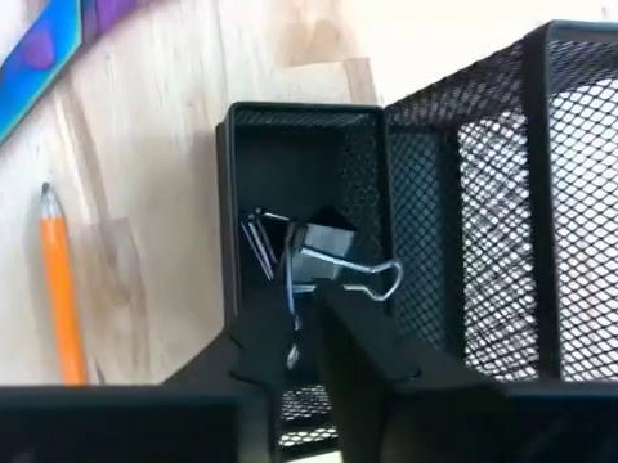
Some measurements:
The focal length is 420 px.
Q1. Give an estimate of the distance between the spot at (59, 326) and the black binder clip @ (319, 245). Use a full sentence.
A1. The segment joining the spot at (59, 326) and the black binder clip @ (319, 245) has a length of 98 millimeters.

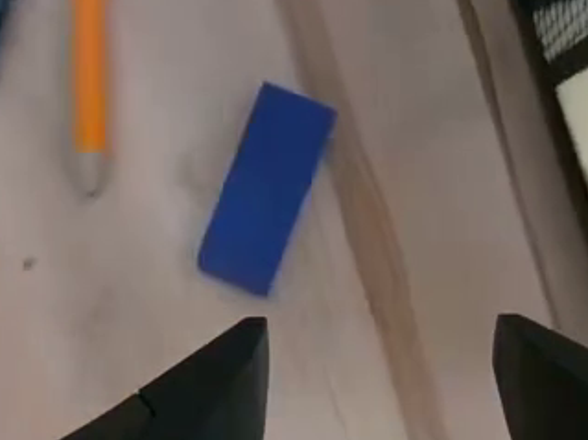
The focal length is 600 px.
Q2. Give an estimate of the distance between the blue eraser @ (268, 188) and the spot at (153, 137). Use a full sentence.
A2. The segment joining the blue eraser @ (268, 188) and the spot at (153, 137) has a length of 34 millimeters.

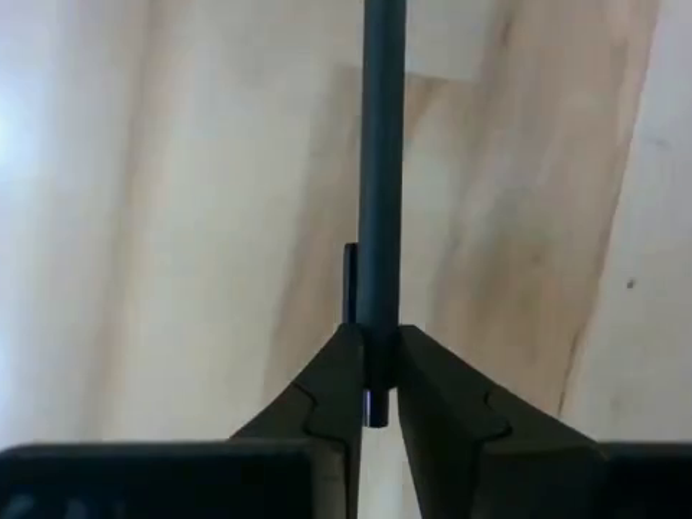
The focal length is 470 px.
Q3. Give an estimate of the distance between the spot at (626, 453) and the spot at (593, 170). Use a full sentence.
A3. The segment joining the spot at (626, 453) and the spot at (593, 170) has a length of 110 millimeters.

